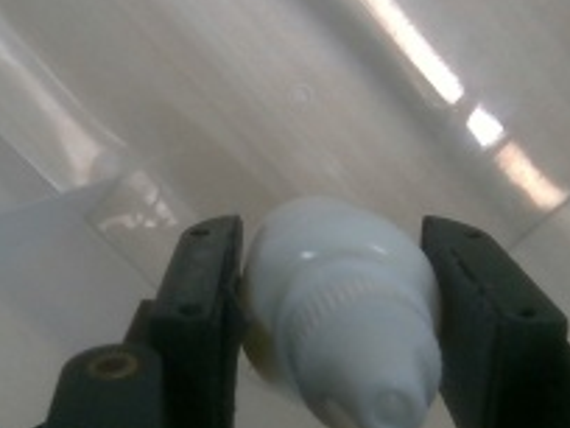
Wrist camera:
Question: How far from the camera would you say the small white bottle seen at x=345, y=320 is in cm?
Answer: 7.5 cm

Question: Depth reading at the box floor seen at x=29, y=99 in cm?
Answer: 16.9 cm

Question: Camera-to-spot at pixel x=470, y=292 range in cm?
Answer: 8.2 cm

